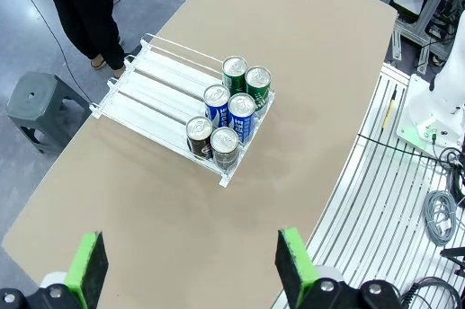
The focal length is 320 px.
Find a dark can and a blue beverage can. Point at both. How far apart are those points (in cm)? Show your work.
Dark can: pixel (200, 128), depth ≈ 61.0 cm
Blue beverage can: pixel (218, 94), depth ≈ 61.5 cm
Difference across the image ≈ 7.3 cm
Depth difference = 61.5 - 61.0 = 0.5 cm
Straight-line distance = √(difference across the image² + depth difference²) = √(7.3² + 0.5²) = 7.3 cm
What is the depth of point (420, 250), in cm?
67.9
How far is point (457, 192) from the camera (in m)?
0.696
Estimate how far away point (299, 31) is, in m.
0.830
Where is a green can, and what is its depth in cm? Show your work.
Location: (257, 76)
Edge pixels: (245, 88), (269, 88)
Apparent size = 269 - 245 = 24 px
Physical size ≈ 4.6 cm
Distance = focal length × physical size / apparent size = 320 × 4.6 / 24 = 61.3 cm
